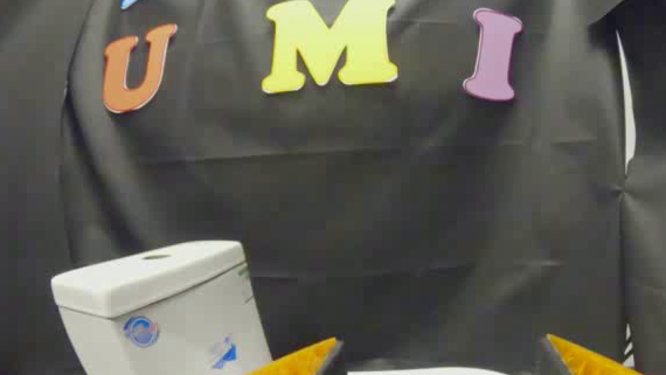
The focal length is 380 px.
Question: Say the depth of the point at (180, 166). A rough figure will do. Reply in plain English.
Answer: In this image, the depth of the point at (180, 166) is roughly 1180 mm.

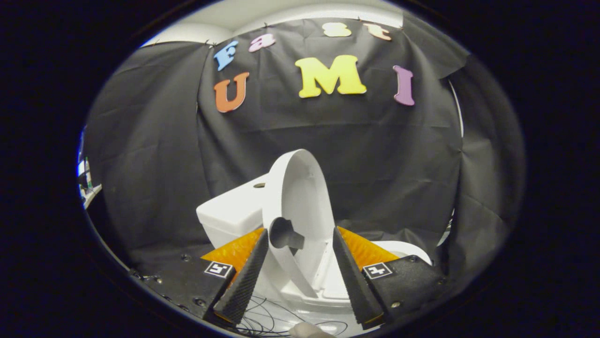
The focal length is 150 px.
Question: Say the depth of the point at (333, 198). A rough figure will do. Reply in plain English.
Answer: In this image, the depth of the point at (333, 198) is roughly 1043 mm.

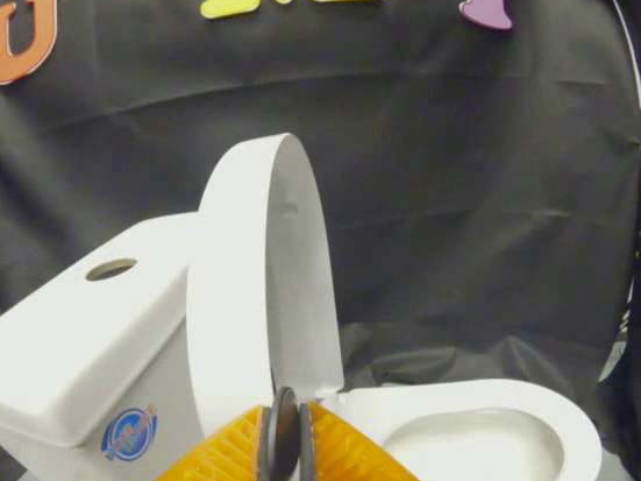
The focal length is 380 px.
Question: Say the depth of the point at (148, 441). A rough figure will do. Reply in plain English.
Answer: In this image, the depth of the point at (148, 441) is roughly 186 mm.

